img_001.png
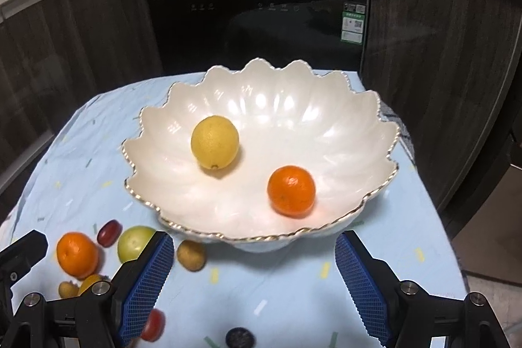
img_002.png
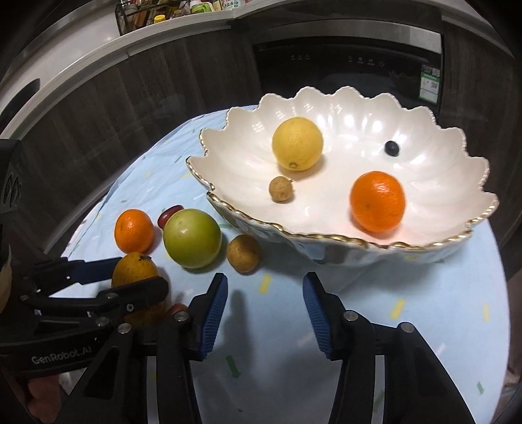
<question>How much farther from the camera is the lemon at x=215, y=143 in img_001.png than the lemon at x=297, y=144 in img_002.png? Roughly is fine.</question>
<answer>9 cm.</answer>
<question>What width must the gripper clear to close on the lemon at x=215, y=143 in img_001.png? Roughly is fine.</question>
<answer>About 5 cm.</answer>
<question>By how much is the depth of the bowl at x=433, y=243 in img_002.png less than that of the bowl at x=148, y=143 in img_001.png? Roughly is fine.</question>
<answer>22 cm.</answer>
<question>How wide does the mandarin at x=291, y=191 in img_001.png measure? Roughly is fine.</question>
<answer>About 4 cm.</answer>
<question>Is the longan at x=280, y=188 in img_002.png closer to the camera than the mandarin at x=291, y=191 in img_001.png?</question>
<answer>Yes.</answer>
